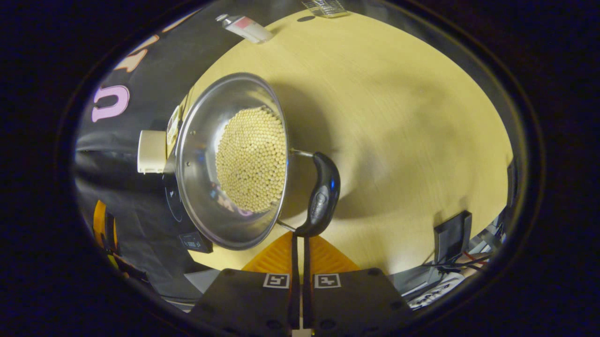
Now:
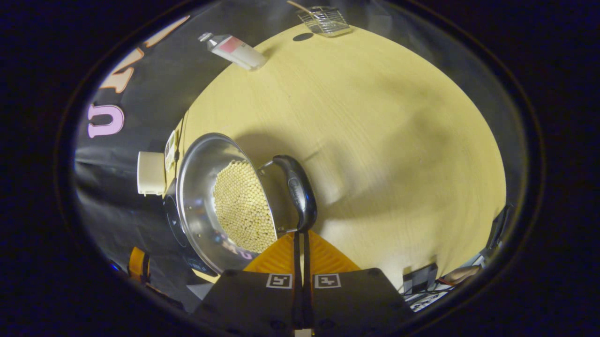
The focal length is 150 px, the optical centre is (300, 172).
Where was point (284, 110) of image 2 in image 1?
[291, 64]
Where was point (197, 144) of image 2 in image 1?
[206, 94]
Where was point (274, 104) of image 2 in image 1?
[281, 62]
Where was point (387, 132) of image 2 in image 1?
[384, 73]
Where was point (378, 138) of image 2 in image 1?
[377, 76]
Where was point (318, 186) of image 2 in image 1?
[324, 116]
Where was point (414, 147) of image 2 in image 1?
[410, 84]
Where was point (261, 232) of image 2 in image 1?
[262, 176]
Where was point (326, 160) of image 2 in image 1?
[332, 94]
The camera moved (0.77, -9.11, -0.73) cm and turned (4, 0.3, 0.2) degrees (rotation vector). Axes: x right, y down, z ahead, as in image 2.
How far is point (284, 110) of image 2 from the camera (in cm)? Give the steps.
Same point in image 1: (291, 64)
Lens distortion: too large to triangulate
Depth by eye ≈ 22.7 cm
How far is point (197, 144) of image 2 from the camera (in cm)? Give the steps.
Same point in image 1: (206, 94)
Lens distortion: too large to triangulate
Depth by eye ≈ 21.3 cm
